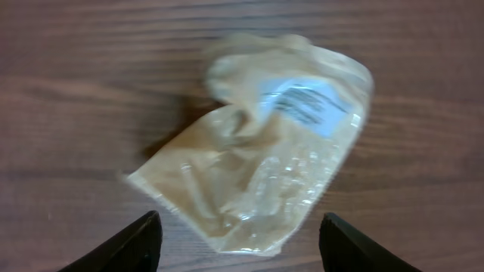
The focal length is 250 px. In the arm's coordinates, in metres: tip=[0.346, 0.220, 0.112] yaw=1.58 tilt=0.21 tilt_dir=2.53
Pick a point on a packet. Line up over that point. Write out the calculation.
Packet: pixel (239, 174)
Spot straight below the gripper: (226, 154)
Gap right in the image: about 0.008 m
Gap up in the image: about -0.013 m
Image right, in the arm's axes = (cos(yaw), sin(yaw)) = (cos(1.58), sin(1.58)) = (-0.009, 1.000)
Image up, in the arm's axes = (-sin(yaw), cos(yaw)) = (-1.000, -0.009)
Move = gap right * image right + gap up * image up = 0.008 * (-0.009, 1.000) + (-0.013) * (-1.000, -0.009) = (0.013, 0.008) m
New position = tip + move = (0.346, 0.220) + (0.013, 0.008) = (0.359, 0.228) m
Length of the move = sqrt(0.013^2 + 0.008^2) = 0.015 m
Lined up already (within 0.02 m)? 0.015 < 0.02, so yes
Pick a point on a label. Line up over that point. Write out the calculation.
Label: pixel (305, 98)
Spot straight below the gripper: (226, 154)
Gap right in the image: about 0.051 m
Gap up in the image: about 0.040 m
Image right, in the arm's axes = (cos(yaw), sin(yaw)) = (cos(1.58), sin(1.58)) = (-0.009, 1.000)
Image up, in the arm's axes = (-sin(yaw), cos(yaw)) = (-1.000, -0.009)
Move = gap right * image right + gap up * image up = 0.051 * (-0.009, 1.000) + 0.040 * (-1.000, -0.009) = (-0.040, 0.051) m
New position = tip + move = (0.346, 0.220) + (-0.040, 0.051) = (0.306, 0.271) m
Length of the move = sqrt((-0.040)^2 + 0.051^2) = 0.065 m
Lined up already (within 0.02 m)? 0.065 >= 0.02, so no
